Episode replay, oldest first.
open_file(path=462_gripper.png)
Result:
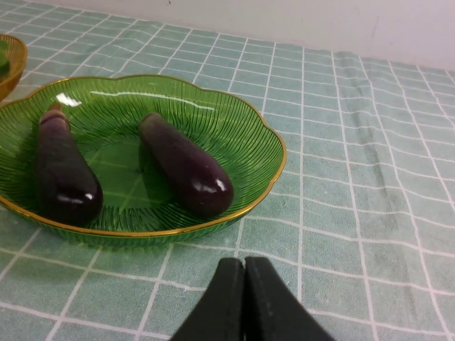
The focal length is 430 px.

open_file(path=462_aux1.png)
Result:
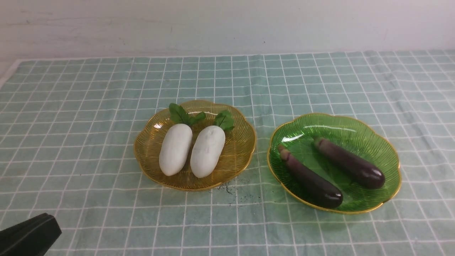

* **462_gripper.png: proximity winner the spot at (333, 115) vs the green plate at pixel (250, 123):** The green plate at pixel (250, 123)
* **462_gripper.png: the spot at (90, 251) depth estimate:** 30.8 cm
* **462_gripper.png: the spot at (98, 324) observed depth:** 26.1 cm
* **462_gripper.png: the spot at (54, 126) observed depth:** 36.5 cm
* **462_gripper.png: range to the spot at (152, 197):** 36.6 cm
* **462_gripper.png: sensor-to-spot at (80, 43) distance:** 65.8 cm
